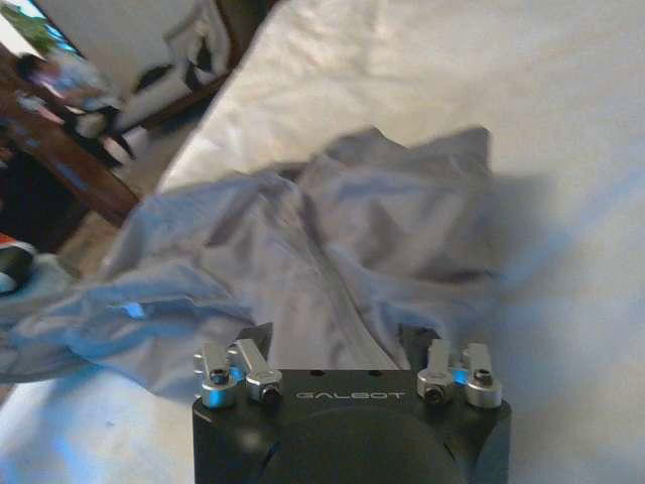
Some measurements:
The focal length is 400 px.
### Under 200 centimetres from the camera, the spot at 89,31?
no

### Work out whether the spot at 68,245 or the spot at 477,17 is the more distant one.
the spot at 68,245

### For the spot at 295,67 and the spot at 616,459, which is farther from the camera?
the spot at 295,67

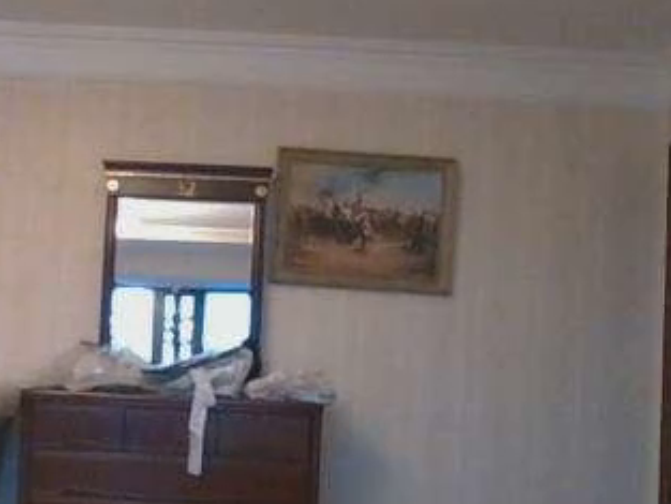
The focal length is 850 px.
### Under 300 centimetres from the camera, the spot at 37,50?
no

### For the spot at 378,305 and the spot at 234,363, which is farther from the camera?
the spot at 378,305

